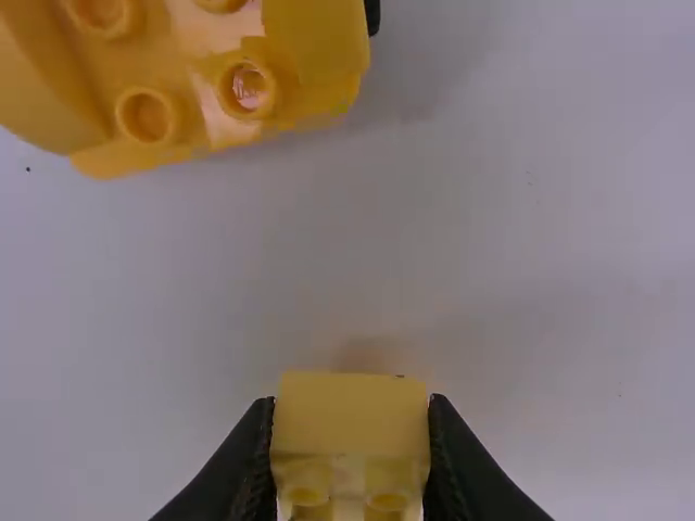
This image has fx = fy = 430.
**Is the spot at pixel (551, 333) nearer the camera than the held block at (350, 418), or is it the reverse?**
held block at (350, 418)

**Give me the range from the camera to the spot at pixel (177, 314). In inches, please. Roughly is fine. Digits only.**
4

**What depth would a depth sensor at the camera report for the spot at pixel (477, 178) in inches? Roughly is fine. Digits only.**
4

**Find the depth of the spot at pixel (452, 197). In inches, please. Roughly is fine. Digits only.**
4

**How far back from the lens is the spot at pixel (631, 257) in inches? Roughly is fine. Digits only.**
4

**How far from the camera would you say the spot at pixel (631, 42) is in inches? Roughly is fine. Digits only.**
3

**So is the spot at pixel (121, 83) further from the camera than 1 inch, would you say? Yes or no?**
yes

